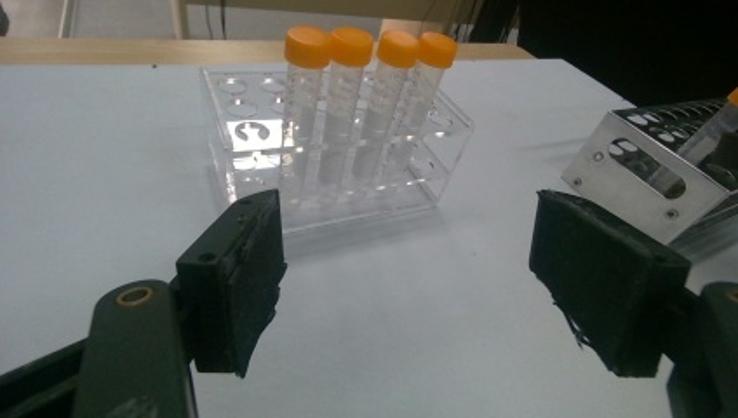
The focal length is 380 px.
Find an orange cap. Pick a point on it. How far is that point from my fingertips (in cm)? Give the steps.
Where the fingertips would meet: at (402, 215), depth ≈ 11.2 cm
Orange cap: at (308, 39), depth ≈ 16.4 cm
Forward = object depth − fingertip depth = 16.4 − 11.2 = 5.2 cm
Right of the fingertips ≈ -3.6 cm
Down from the fingertips ≈ -7.6 cm
Total distance = √(forward² + right² + down²) = √(5.2² + (-3.6)² + (-7.6)²) = 9.9 cm
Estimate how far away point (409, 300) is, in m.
0.23
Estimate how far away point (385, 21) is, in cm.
235.5
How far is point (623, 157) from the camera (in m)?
0.31
